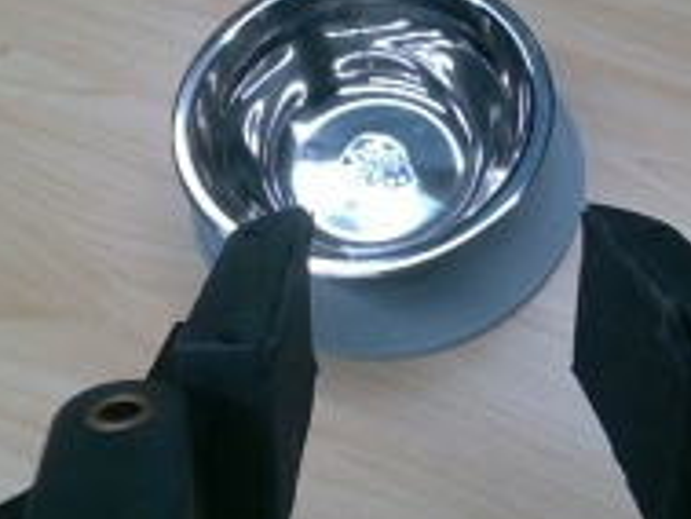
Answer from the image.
Q1. Roughly how far is the spot at <619, 45> from the spot at <436, 498> in the actual scene?
A1. 20.8 centimeters

Q2. Let me know the depth of the spot at <148, 283>.
A2. 32.2 centimeters

Q3. Depth of the spot at <440, 239> from the viewer?
A3. 26.1 centimeters

Q4. What's the depth to the spot at <619, 45>?
A4. 33.9 centimeters

Q5. At what distance from the camera does the spot at <96, 151> appear?
A5. 35.4 centimeters

Q6. Find the depth of the spot at <444, 422>.
A6. 28.1 centimeters

